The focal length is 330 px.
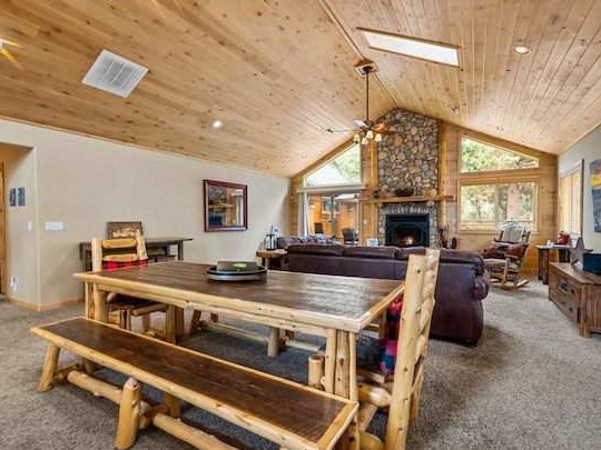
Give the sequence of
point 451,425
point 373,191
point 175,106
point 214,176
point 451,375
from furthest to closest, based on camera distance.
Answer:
point 373,191 → point 214,176 → point 175,106 → point 451,375 → point 451,425

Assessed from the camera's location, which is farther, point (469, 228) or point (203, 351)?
point (469, 228)

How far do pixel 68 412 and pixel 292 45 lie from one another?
4.36 meters

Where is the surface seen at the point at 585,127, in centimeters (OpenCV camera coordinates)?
(391, -134, 470)

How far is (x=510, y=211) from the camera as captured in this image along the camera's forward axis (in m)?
7.48

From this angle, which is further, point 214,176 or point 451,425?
point 214,176

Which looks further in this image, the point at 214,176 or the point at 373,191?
the point at 373,191

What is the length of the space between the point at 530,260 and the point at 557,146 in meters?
2.45

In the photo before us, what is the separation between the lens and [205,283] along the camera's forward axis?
6.85 ft

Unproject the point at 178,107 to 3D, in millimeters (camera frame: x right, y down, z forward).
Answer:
(-1769, -1705, 4762)

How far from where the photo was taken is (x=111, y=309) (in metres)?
2.78

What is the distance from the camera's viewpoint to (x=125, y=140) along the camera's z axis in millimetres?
5069

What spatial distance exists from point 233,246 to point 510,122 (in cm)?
578

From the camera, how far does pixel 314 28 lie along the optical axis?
4099 mm

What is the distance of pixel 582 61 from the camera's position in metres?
3.13

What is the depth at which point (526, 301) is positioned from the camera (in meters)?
4.74

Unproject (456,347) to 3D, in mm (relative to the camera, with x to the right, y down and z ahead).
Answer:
(1428, 1123, 3078)

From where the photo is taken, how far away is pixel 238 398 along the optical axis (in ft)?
4.48

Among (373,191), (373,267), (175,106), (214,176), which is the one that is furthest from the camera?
(373,191)

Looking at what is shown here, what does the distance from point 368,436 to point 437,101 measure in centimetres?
628

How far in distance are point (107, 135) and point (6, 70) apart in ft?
5.14

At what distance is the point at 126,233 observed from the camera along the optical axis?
200 inches

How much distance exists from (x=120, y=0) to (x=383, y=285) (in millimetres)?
3339
